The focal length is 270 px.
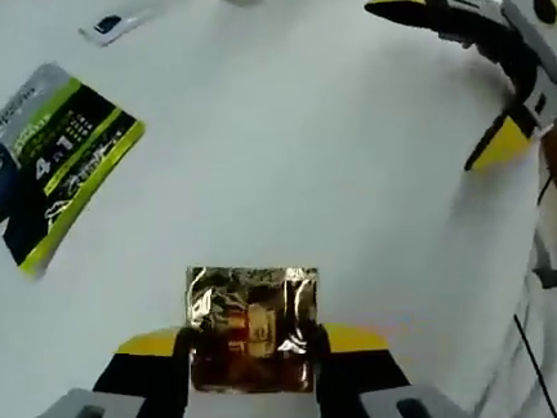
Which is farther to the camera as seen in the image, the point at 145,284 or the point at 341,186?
the point at 341,186

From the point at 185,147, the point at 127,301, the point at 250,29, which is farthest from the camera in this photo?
the point at 250,29

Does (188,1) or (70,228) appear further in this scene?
(188,1)

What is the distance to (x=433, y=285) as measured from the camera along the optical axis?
157 mm

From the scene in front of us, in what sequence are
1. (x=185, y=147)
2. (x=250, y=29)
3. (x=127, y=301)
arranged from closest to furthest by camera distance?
(x=127, y=301) → (x=185, y=147) → (x=250, y=29)

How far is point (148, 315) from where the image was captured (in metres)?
0.134

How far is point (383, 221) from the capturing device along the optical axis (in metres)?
0.165

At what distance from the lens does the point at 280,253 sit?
0.152 meters

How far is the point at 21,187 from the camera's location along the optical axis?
0.136 m

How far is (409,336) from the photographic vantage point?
0.147m

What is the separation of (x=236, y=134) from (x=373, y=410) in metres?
0.160

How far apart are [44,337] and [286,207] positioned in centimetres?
18.7

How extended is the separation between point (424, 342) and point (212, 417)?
14.0 centimetres

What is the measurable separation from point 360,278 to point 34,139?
26.1 centimetres

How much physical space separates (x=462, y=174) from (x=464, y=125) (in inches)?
2.17

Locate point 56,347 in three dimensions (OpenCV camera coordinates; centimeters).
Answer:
(-14.2, 9.4, 11.7)

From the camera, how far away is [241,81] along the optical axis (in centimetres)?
18.0

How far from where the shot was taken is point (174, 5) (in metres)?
0.204

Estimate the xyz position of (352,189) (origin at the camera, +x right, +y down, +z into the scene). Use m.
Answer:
(0.047, -0.012, 0.168)

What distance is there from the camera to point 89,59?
0.177m

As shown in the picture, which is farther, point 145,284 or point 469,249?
point 469,249

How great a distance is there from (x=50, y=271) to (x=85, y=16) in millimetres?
286

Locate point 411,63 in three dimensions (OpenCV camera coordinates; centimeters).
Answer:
(13.2, -13.5, 21.2)
